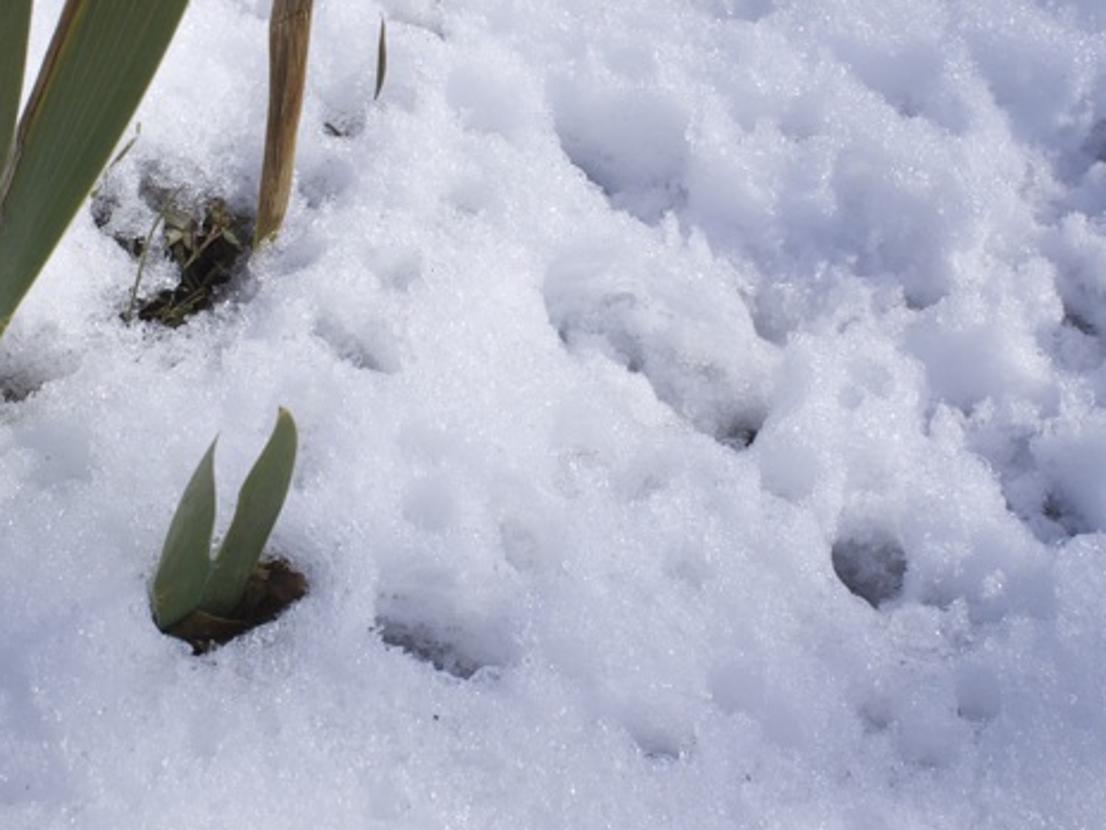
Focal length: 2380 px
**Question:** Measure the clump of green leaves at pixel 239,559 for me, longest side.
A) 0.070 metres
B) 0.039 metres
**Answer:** A) 0.070 metres

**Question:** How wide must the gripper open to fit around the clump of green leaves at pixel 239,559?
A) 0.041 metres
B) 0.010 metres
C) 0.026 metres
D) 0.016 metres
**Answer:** A) 0.041 metres

